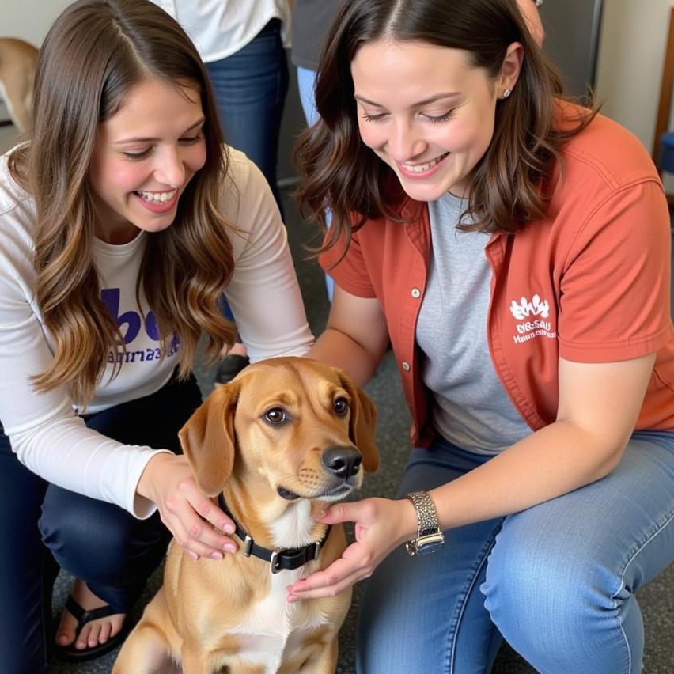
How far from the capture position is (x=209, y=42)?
8.12 feet

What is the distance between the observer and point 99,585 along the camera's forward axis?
167 cm

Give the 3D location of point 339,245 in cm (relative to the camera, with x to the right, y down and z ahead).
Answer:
(0, -16, 158)

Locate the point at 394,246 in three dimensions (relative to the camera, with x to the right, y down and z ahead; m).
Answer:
(0.09, -0.15, 1.50)

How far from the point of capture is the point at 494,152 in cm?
131

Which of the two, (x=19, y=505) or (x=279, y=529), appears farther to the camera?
(x=19, y=505)

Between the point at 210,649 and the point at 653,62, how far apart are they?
4.21 meters

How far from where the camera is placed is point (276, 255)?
169 cm

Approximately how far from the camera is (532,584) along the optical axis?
4.23 ft

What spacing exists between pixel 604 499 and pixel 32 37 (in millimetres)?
3985

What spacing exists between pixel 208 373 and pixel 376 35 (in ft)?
5.83

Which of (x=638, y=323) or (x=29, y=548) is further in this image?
(x=29, y=548)

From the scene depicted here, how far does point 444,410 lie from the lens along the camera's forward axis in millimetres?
1655

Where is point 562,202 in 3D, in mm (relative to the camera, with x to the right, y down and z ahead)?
(322, -191, 1314)

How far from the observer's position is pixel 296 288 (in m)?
1.73

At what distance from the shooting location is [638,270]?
128 centimetres

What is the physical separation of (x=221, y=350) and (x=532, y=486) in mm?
643

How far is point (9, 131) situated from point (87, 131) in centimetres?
349

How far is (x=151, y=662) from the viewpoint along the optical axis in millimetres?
1465

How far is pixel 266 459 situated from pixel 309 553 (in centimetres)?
18
